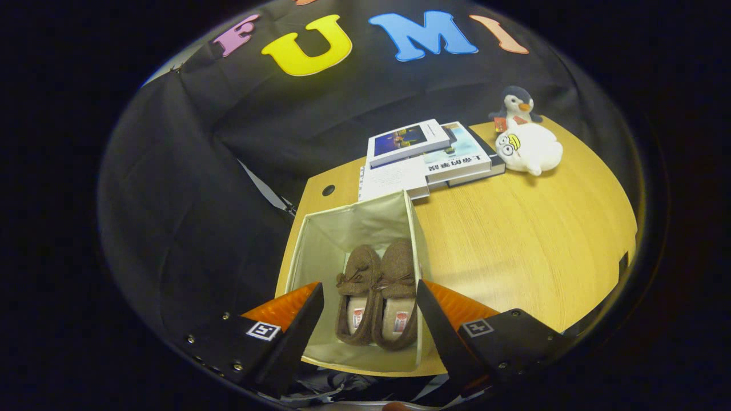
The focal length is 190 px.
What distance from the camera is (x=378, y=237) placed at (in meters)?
0.38

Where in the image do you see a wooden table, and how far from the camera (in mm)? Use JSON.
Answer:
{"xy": [514, 240], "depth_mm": 296}

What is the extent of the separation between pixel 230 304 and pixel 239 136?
924 millimetres

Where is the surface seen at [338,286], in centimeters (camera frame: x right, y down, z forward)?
(-6.5, 17.5, 35.5)

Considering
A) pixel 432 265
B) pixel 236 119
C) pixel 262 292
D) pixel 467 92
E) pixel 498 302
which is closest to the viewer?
pixel 498 302

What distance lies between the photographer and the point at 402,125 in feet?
2.29

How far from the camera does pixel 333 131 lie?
72.5 centimetres

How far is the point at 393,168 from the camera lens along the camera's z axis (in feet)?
1.58

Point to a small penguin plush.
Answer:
[517,105]

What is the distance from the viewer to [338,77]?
1.728 ft

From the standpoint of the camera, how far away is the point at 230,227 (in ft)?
2.32

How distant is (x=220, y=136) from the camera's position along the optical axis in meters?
0.67

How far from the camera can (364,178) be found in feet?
1.65

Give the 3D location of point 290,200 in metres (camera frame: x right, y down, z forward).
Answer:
(-0.497, -0.090, 1.088)

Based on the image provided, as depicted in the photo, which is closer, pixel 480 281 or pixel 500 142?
pixel 480 281

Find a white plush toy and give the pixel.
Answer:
(530, 149)

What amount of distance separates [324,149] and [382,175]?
17.98 inches

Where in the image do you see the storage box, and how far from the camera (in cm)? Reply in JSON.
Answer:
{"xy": [320, 240], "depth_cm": 36.1}

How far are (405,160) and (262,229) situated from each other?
0.82 m

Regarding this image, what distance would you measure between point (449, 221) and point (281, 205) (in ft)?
3.30

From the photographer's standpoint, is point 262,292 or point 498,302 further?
point 262,292
